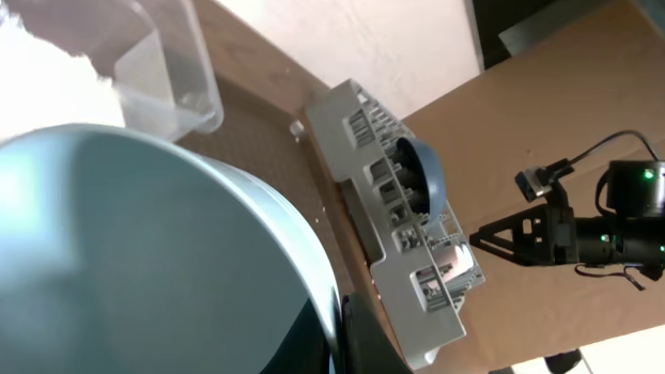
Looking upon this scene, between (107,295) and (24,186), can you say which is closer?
(24,186)

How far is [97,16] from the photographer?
24.7 centimetres

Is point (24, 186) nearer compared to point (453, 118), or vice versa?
point (24, 186)

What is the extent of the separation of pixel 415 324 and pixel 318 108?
15.71 inches

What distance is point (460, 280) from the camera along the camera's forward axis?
747mm

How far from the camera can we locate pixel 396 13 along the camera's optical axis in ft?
2.323

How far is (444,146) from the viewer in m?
1.128

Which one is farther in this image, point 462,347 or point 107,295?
point 462,347

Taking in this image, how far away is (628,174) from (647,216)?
0.050 meters

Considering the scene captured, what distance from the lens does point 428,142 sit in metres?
1.156

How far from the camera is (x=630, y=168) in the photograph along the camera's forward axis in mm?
381

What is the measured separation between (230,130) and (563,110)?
0.968 metres

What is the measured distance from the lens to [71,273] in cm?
12.5

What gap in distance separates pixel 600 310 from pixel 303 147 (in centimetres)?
90.7

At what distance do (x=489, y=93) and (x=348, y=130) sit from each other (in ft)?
2.241

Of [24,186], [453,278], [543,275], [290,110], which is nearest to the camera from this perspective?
[24,186]

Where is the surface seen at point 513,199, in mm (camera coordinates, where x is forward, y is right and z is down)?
(1006, 531, 36)

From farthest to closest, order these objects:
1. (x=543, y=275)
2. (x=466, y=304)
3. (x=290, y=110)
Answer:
(x=466, y=304)
(x=543, y=275)
(x=290, y=110)

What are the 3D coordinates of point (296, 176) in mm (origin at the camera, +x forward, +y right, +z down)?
(491, -50, -14)

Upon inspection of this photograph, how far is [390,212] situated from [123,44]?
419 millimetres

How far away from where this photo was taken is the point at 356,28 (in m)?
0.709

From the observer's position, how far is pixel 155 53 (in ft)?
0.825

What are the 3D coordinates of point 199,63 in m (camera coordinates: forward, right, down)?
(0.234, -0.090, -0.083)
